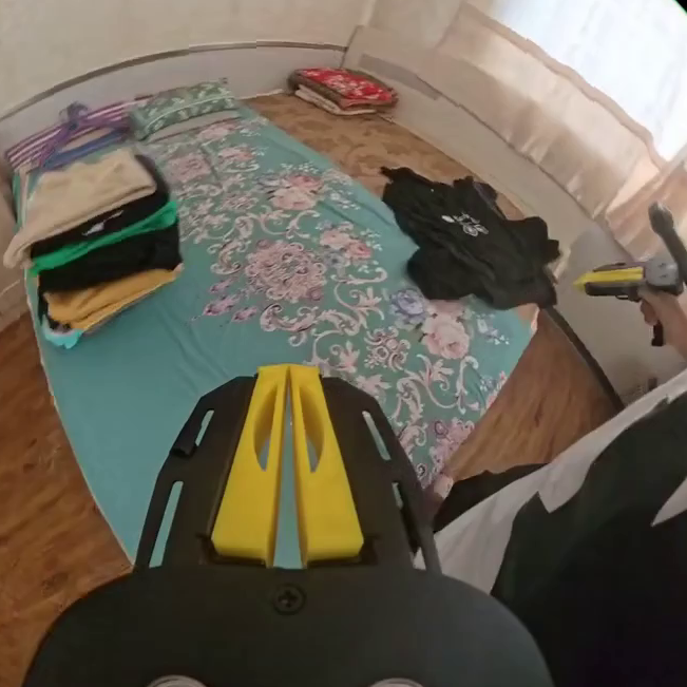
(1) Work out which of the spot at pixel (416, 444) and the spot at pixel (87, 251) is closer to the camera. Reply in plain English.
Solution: The nearer one is the spot at pixel (87, 251).
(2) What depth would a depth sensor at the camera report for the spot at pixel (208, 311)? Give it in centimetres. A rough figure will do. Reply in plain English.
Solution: The camera is 63 centimetres from the spot at pixel (208, 311).
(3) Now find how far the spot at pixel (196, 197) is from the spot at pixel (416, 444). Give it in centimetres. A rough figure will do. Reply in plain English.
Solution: 94 centimetres
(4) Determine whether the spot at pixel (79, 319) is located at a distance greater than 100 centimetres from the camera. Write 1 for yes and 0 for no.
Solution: 0
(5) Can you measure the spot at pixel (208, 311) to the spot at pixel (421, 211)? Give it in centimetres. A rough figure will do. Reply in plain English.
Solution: About 78 centimetres apart.
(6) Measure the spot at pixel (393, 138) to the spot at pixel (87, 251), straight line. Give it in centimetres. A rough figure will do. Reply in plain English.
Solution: Around 168 centimetres, point to point.
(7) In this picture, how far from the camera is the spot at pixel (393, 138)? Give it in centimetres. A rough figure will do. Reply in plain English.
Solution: Maybe 149 centimetres.
